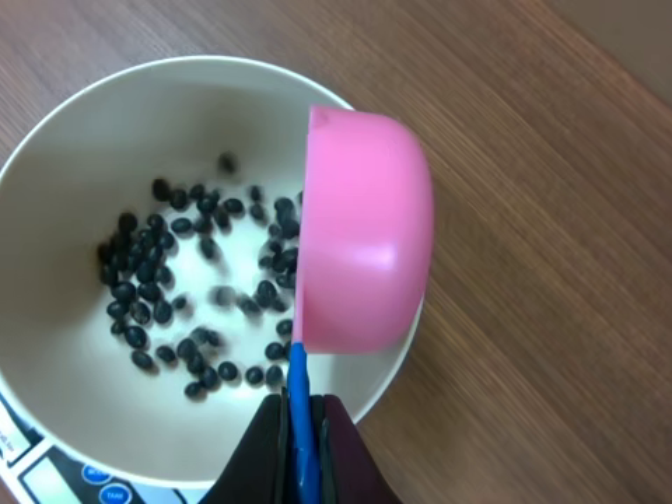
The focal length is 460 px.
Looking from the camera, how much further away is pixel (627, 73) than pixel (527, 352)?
about 7.0 centimetres

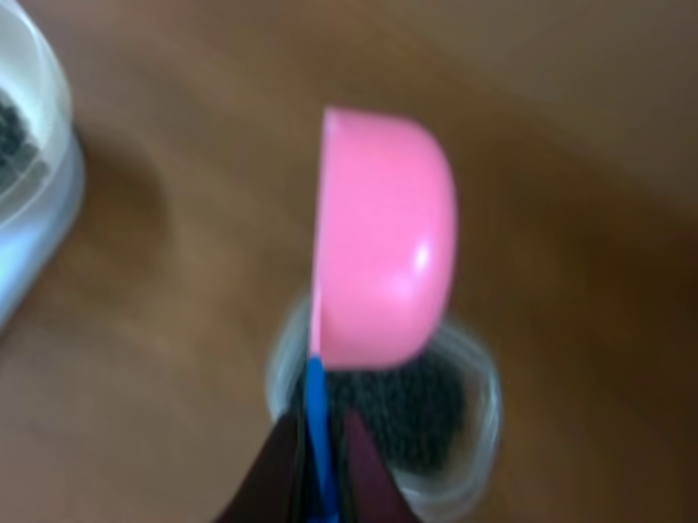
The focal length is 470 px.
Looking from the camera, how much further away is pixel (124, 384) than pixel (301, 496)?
about 24.5 centimetres

